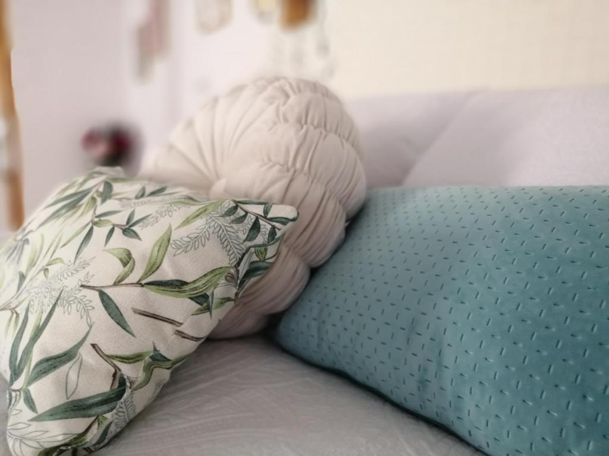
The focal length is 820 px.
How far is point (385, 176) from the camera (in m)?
1.477
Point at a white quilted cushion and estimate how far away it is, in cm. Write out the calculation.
Location: (275, 171)
Edge pixels: (259, 79), (292, 300)
Size in the image = √((292 − 259)² + (300 − 79)²) = 223 px
Physical size ≈ 33.0 cm
Distance from the camera = focal length × physical size / size in the image = 820 × 33.0 / 223 = 121.3 cm
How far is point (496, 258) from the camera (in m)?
0.967
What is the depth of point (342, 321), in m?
1.088
